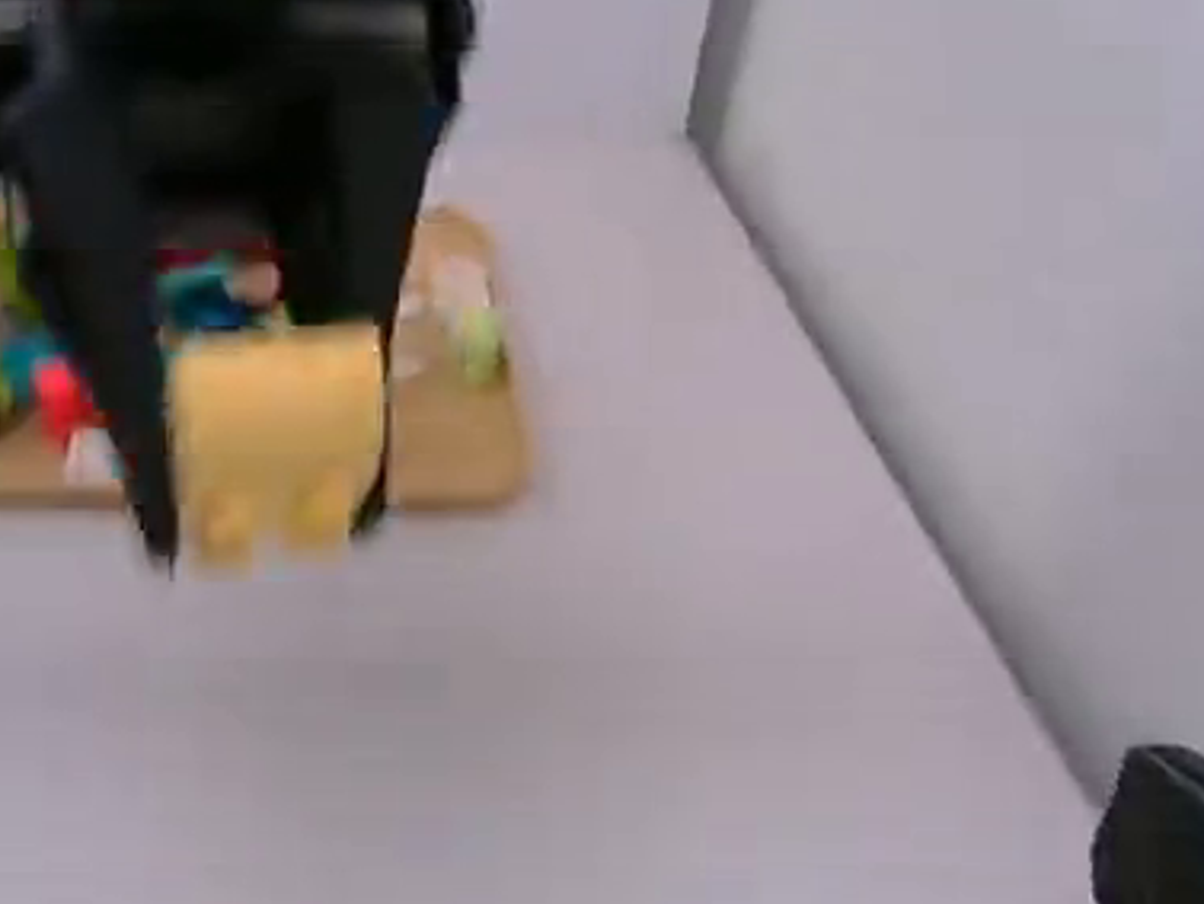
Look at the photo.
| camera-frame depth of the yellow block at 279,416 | 196 millimetres |
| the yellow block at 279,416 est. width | 34 millimetres |
